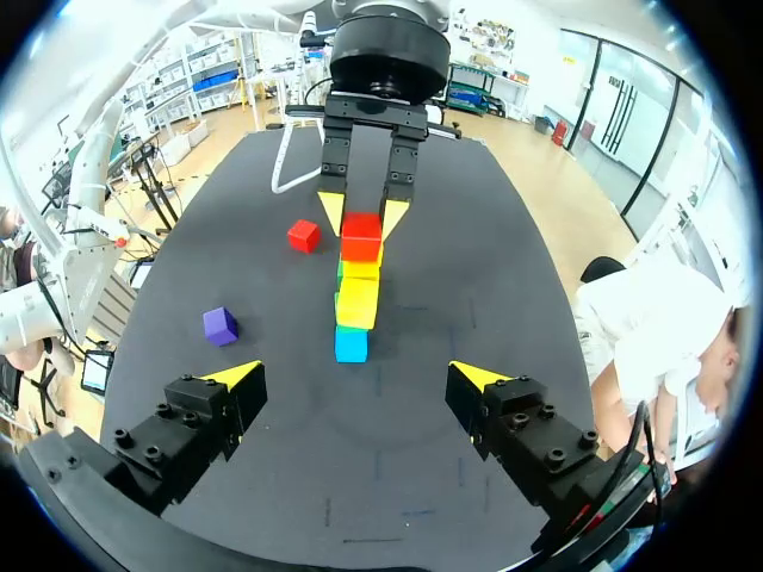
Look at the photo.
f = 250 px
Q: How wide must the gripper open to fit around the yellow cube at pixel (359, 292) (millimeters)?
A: 30 millimeters
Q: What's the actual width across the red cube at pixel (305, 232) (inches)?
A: 1.6 inches
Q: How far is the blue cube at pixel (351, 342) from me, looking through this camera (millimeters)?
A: 234 millimeters
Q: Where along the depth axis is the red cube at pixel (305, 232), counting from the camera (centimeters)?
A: 31.6 centimeters
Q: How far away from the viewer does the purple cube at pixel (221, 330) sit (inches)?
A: 9.1 inches
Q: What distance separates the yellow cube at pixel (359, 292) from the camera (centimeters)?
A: 19.8 centimeters
